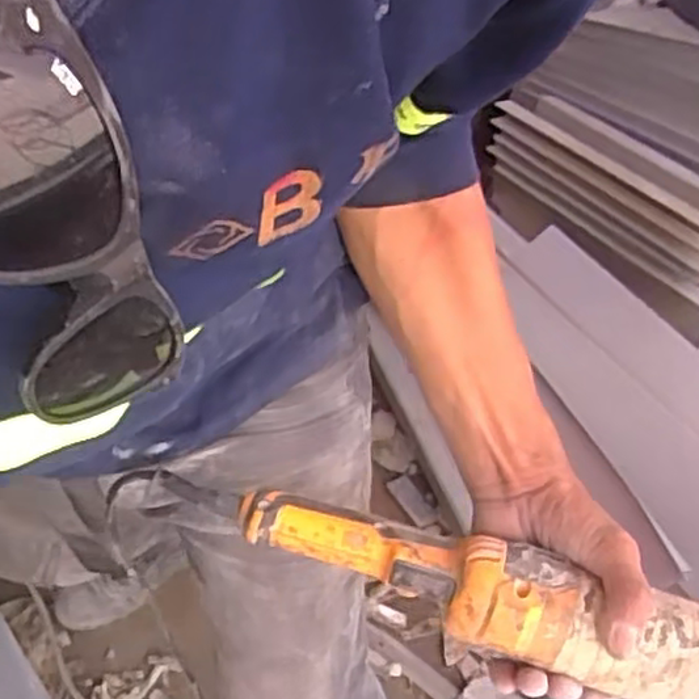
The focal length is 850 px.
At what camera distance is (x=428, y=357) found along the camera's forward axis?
0.499 meters

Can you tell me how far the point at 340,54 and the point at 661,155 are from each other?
64.59 inches

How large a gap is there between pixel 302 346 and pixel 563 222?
1327 mm

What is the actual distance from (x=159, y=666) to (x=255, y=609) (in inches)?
31.49

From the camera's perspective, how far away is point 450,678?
1.253m

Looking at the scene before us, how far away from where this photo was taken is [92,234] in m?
0.237

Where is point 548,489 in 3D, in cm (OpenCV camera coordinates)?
(11.7, 8.3, 48.7)

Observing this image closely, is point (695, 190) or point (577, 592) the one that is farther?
point (695, 190)

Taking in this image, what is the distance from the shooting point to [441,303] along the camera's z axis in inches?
19.16

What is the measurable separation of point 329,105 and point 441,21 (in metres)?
0.046

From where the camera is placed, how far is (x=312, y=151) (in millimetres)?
263

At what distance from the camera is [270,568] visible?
0.580 m

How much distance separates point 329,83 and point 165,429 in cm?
31.0

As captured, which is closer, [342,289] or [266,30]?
[266,30]

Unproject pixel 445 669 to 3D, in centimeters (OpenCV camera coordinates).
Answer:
(14.8, 49.4, 126.2)

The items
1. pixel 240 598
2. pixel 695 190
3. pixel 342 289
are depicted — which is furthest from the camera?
pixel 695 190

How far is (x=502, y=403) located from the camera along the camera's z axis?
0.496 metres

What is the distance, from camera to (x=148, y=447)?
507mm

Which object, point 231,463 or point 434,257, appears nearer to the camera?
point 434,257

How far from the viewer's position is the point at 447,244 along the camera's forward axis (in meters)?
0.479

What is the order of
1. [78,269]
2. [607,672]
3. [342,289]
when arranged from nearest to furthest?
[78,269] → [607,672] → [342,289]

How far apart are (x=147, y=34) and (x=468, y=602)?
0.348m

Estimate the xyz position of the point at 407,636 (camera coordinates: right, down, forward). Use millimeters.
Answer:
(92, 455, 1303)
